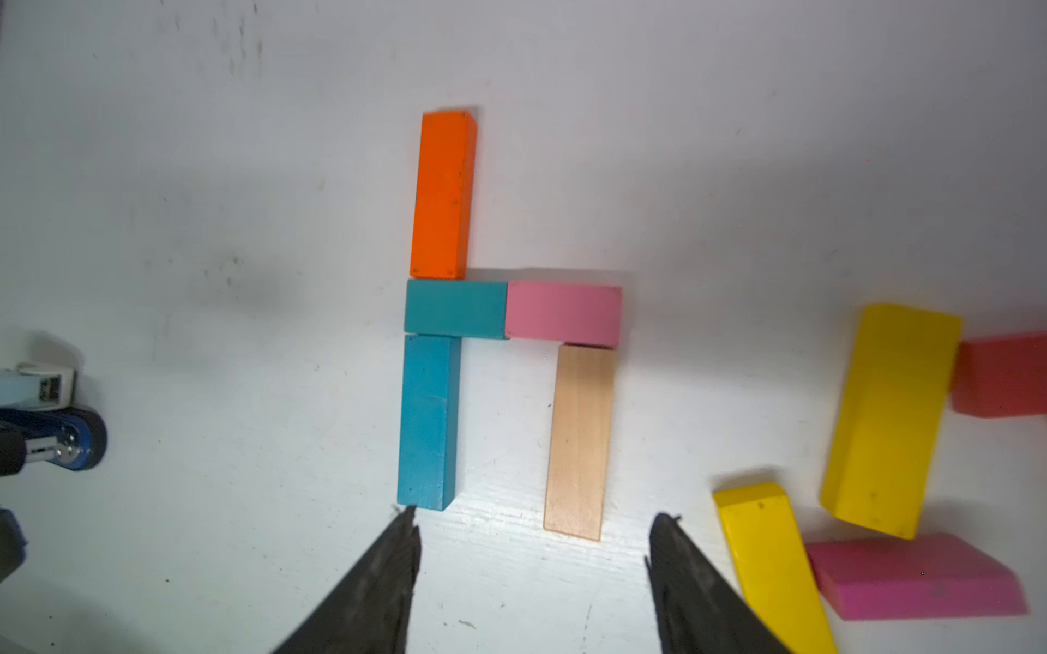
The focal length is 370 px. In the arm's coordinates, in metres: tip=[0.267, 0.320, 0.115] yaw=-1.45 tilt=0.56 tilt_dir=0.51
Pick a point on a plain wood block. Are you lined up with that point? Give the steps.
Plain wood block: pixel (579, 446)
Spot straight below the gripper: (577, 443)
Gap right in the image ~ 0.001 m
Gap up in the image ~ -0.001 m
Image right, in the arm's axes = (cos(yaw), sin(yaw)) = (cos(-1.45), sin(-1.45)) = (0.121, -0.993)
Image up, in the arm's axes = (-sin(yaw), cos(yaw)) = (0.993, 0.121)
Move = gap right * image right + gap up * image up = 0.001 * (0.121, -0.993) + (-0.001) * (0.993, 0.121) = (-0.001, -0.001) m
New position = tip + move = (0.267, 0.320) + (-0.001, -0.001) = (0.266, 0.319) m
Length of the move = sqrt((-0.001)**2 + (-0.001)**2) = 0.001 m
Lined up (within 0.02 m)? 0.001 < 0.02, so yes
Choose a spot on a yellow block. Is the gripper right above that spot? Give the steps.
Yellow block: pixel (907, 341)
Spot straight below the gripper: (577, 443)
Gap right in the image ~ 0.141 m
Gap up in the image ~ 0.048 m
Image right, in the arm's axes = (cos(yaw), sin(yaw)) = (cos(-1.45), sin(-1.45)) = (0.121, -0.993)
Image up, in the arm's axes = (-sin(yaw), cos(yaw)) = (0.993, 0.121)
Move = gap right * image right + gap up * image up = 0.141 * (0.121, -0.993) + 0.048 * (0.993, 0.121) = (0.065, -0.134) m
New position = tip + move = (0.267, 0.320) + (0.065, -0.134) = (0.332, 0.186) m
Length of the move = sqrt(0.065**2 + (-0.134)**2) = 0.149 m
Lined up (within 0.02 m)? 0.149 >= 0.02, so no
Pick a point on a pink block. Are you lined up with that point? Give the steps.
Pink block: pixel (878, 577)
Spot straight below the gripper: (577, 443)
Gap right in the image ~ 0.121 m
Gap up in the image ~ -0.040 m
Image right, in the arm's axes = (cos(yaw), sin(yaw)) = (cos(-1.45), sin(-1.45)) = (0.121, -0.993)
Image up, in the arm's axes = (-sin(yaw), cos(yaw)) = (0.993, 0.121)
Move = gap right * image right + gap up * image up = 0.121 * (0.121, -0.993) + (-0.040) * (0.993, 0.121) = (-0.025, -0.125) m
New position = tip + move = (0.267, 0.320) + (-0.025, -0.125) = (0.242, 0.195) m
Length of the move = sqrt((-0.025)**2 + (-0.125)**2) = 0.127 m
Lined up (within 0.02 m)? 0.127 >= 0.02, so no
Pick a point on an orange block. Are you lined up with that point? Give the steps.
Orange block: pixel (441, 203)
Spot straight below the gripper: (577, 443)
Gap right in the image ~ -0.075 m
Gap up in the image ~ 0.120 m
Image right, in the arm's axes = (cos(yaw), sin(yaw)) = (cos(-1.45), sin(-1.45)) = (0.121, -0.993)
Image up, in the arm's axes = (-sin(yaw), cos(yaw)) = (0.993, 0.121)
Move = gap right * image right + gap up * image up = -0.075 * (0.121, -0.993) + 0.120 * (0.993, 0.121) = (0.110, 0.089) m
New position = tip + move = (0.267, 0.320) + (0.110, 0.089) = (0.377, 0.409) m
Length of the move = sqrt(0.110**2 + 0.089**2) = 0.141 m
Lined up (within 0.02 m)? 0.141 >= 0.02, so no
